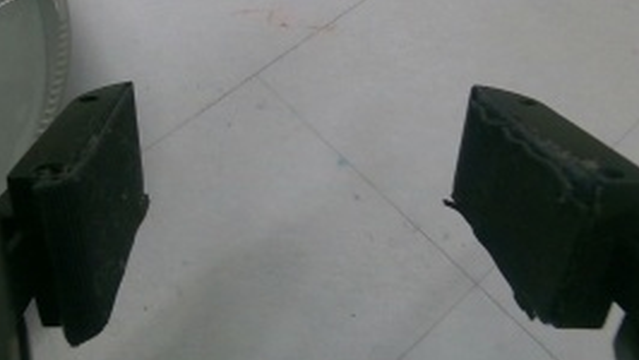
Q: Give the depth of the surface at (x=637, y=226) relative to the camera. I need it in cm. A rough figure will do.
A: ~8 cm
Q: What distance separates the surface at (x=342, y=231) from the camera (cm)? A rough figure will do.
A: ~15 cm
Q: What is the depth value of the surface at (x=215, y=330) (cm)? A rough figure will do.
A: ~13 cm
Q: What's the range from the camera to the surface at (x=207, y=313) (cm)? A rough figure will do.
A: ~14 cm
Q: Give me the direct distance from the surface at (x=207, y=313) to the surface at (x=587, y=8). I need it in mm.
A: ~163 mm
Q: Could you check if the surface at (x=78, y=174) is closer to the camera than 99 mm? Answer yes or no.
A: yes
